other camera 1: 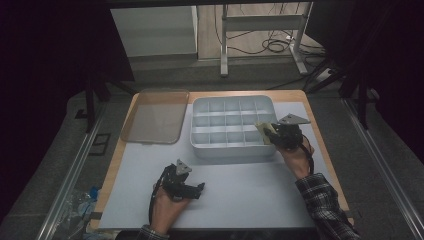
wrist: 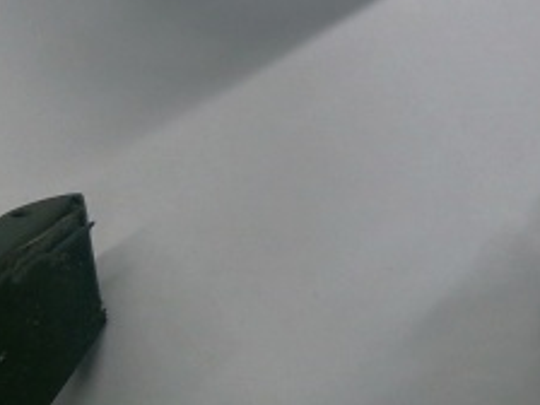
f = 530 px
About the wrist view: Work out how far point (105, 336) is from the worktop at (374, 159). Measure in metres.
0.063 meters
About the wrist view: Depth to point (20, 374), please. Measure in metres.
0.068 meters
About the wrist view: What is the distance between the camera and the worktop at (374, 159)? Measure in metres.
0.110 meters
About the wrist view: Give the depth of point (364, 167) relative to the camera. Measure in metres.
0.109 meters
